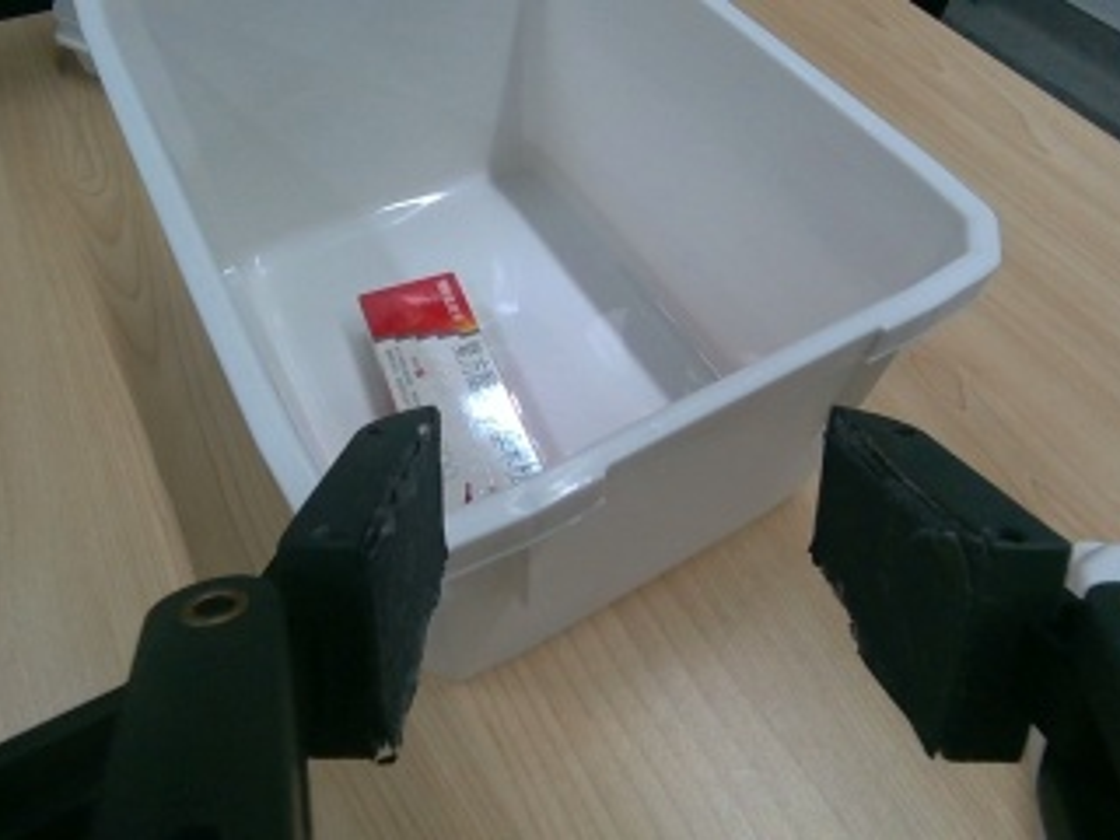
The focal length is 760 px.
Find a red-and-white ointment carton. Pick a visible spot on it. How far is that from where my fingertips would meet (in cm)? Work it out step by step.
Where the fingertips would meet: pixel (625, 463), depth ≈ 11.2 cm
Red-and-white ointment carton: pixel (439, 369), depth ≈ 28.2 cm
Forward = object depth - fingertip depth = 28.2 - 11.2 = 17.0 cm
Right of the fingertips ≈ -5.6 cm
Down from the fingertips ≈ -2.5 cm
Total distance = sqrt(forward^2 + right^2 + down^2) = sqrt(17.0^2 + (-5.6)^2 + (-2.5)^2) = 18.1 cm
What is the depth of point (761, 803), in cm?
22.9
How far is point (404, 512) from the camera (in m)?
0.081
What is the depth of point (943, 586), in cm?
7.3
